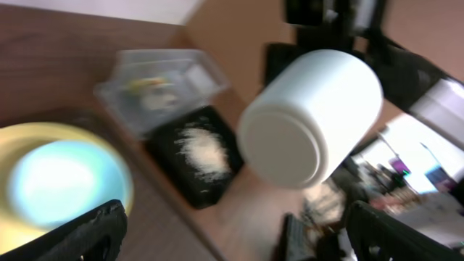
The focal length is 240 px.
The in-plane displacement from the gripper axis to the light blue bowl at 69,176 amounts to 23 cm to the left and 13 cm down.
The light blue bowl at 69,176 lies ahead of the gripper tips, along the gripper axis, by 19 cm.
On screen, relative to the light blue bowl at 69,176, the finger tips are lower.
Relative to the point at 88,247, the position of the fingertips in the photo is higher.
